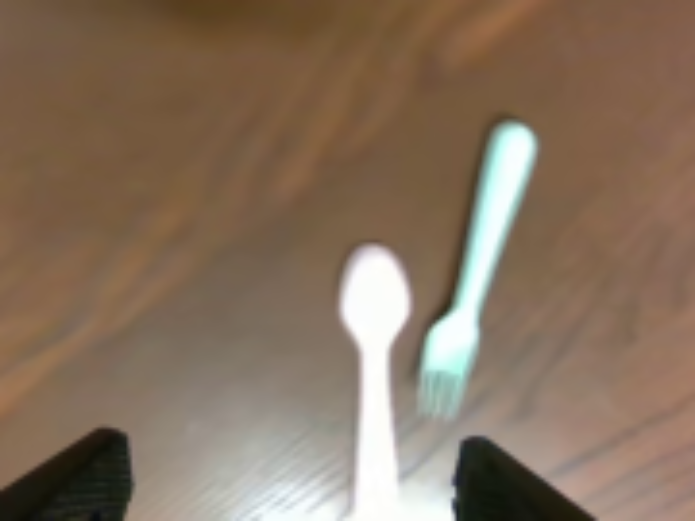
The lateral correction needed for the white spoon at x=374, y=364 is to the right.
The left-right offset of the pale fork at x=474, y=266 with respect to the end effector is 10 cm to the right.
